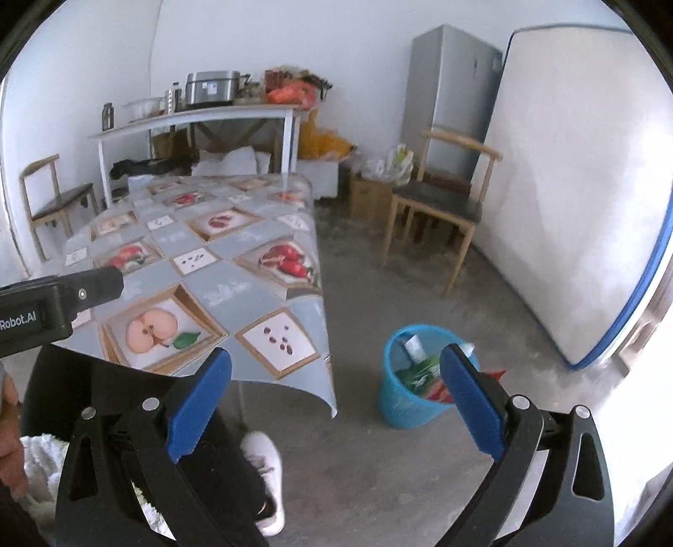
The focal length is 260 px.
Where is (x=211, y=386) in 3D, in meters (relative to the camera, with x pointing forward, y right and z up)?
(0.088, -0.048, -0.043)

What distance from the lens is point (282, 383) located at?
7.92 inches

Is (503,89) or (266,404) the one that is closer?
(266,404)

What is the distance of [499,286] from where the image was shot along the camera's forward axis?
127.5 centimetres

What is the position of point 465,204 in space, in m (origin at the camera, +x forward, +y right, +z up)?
(1.050, 0.609, 0.337)

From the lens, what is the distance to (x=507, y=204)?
1308 mm

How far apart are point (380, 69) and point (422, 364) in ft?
7.802

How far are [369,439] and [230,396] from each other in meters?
0.406

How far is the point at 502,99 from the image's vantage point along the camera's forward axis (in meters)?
1.218

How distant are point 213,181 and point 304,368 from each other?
0.741m

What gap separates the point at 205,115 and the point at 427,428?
1.443m

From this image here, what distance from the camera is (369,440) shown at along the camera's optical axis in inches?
23.26

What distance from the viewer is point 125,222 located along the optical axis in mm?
441

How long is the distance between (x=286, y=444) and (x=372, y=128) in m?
2.418

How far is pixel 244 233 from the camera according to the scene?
0.427 m

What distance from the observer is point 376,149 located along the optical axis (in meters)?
2.217

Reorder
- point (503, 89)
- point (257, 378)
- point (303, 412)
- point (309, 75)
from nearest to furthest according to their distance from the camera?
point (257, 378), point (303, 412), point (503, 89), point (309, 75)

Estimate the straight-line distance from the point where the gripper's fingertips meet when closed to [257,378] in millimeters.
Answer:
108

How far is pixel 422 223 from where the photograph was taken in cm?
151.2

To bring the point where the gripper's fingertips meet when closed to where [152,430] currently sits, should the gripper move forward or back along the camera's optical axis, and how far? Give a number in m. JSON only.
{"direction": "back", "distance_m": 0.079}

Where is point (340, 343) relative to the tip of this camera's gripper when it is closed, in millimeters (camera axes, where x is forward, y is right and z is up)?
(735, 25, -189)

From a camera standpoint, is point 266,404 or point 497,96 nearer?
point 266,404

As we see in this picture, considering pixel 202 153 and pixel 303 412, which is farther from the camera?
pixel 202 153

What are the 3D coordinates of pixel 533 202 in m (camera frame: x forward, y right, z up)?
(1.082, 1.124, 0.424)

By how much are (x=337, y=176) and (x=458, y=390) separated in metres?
1.953

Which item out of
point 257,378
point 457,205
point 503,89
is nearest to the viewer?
point 257,378

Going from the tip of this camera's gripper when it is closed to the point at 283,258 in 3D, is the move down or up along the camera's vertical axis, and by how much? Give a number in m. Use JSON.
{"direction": "up", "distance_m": 0.065}
